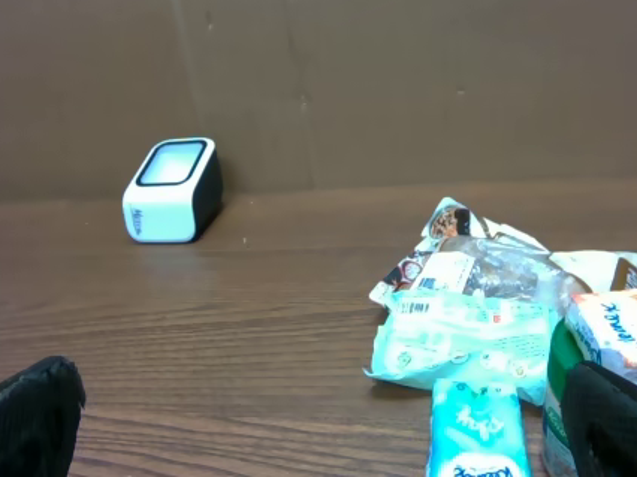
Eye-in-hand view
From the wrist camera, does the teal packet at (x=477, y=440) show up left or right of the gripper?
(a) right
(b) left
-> a
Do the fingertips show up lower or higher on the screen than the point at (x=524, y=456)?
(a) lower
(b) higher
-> b
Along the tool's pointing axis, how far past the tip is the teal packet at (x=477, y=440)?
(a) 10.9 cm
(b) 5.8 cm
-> a
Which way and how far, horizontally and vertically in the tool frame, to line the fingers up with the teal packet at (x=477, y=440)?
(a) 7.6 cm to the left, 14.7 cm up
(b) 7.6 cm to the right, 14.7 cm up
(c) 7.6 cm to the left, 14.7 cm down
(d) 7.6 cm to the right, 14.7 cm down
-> d
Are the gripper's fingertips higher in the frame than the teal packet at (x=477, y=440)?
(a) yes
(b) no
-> a
